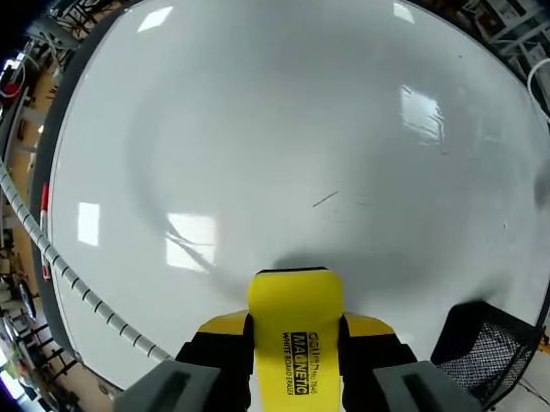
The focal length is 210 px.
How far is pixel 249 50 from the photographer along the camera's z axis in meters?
0.150

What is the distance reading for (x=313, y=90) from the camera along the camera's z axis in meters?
0.146

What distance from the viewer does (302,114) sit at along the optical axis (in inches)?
5.74

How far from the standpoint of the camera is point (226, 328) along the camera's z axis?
79 mm

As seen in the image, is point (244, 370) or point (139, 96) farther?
point (139, 96)

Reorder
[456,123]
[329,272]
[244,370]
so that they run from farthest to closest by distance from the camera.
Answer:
[456,123]
[329,272]
[244,370]

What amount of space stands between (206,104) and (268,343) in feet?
0.552

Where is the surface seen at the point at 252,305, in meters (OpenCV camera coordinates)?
(-0.012, 0.047, 0.093)

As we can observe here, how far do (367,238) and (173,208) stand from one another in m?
0.147

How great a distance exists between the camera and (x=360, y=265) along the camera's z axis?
14.0 cm

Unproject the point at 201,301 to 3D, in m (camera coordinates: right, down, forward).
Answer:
(-0.059, 0.072, 0.146)

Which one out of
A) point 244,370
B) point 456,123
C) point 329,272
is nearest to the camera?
point 244,370

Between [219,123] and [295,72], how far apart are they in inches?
2.89

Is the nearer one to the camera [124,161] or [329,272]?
[329,272]

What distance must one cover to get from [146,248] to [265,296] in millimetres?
117

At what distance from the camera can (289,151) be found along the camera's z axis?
0.145 metres

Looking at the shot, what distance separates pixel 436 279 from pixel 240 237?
16.8 centimetres

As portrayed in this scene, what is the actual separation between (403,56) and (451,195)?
0.479 ft

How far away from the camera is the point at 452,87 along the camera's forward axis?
0.139 meters

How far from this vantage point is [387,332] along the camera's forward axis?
0.220 ft

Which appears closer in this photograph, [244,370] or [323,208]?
[244,370]

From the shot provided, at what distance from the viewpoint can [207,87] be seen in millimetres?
151

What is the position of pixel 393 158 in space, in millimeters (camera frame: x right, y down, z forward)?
(90, -38, 141)
